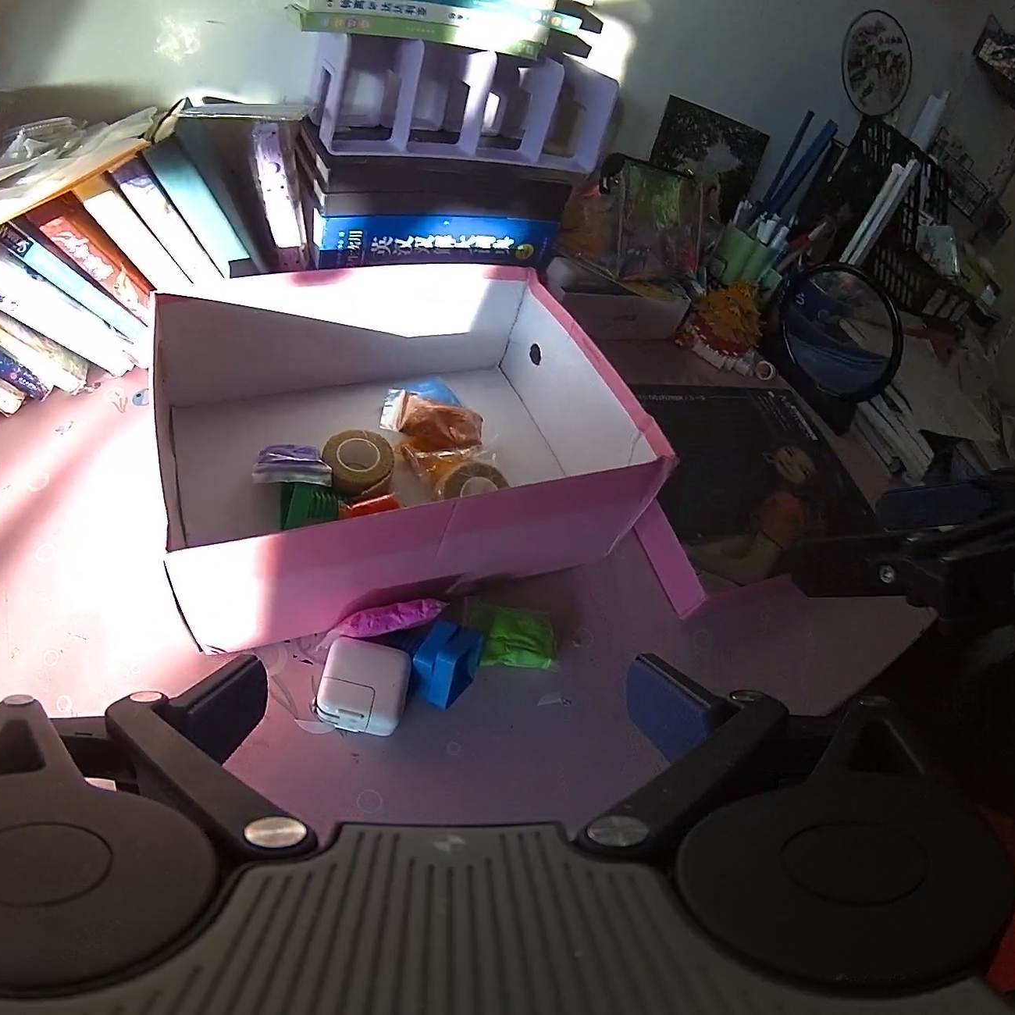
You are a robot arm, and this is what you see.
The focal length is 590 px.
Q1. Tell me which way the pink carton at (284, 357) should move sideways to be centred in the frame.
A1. right

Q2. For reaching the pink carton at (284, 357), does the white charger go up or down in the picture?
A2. up

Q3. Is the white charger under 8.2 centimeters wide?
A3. yes

